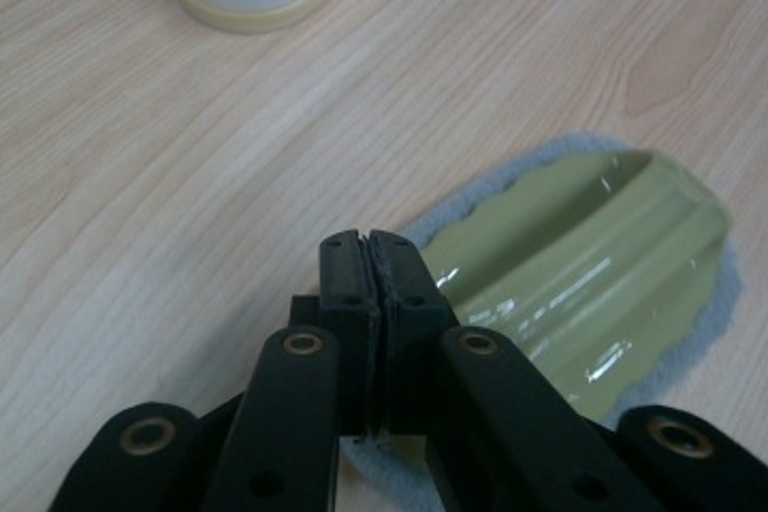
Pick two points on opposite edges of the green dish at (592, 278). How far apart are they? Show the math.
Real span ≈ 7.2 cm
Edge pixels: (513, 184), (673, 344)
Span in the image = √((673 − 513)² + (344 − 184)²) = 226 px
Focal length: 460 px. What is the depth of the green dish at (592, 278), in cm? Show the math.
Depth = focal length × real span ÷ span in the image = 460 × 7.2 ÷ 226 = 14.7 cm
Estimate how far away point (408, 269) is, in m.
0.094
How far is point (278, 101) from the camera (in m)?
0.181
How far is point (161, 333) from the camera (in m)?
0.146
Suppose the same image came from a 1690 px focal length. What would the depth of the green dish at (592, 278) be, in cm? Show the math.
Depth = focal length × real span ÷ span in the image = 1690 × 7.2 ÷ 226 = 53.8 cm
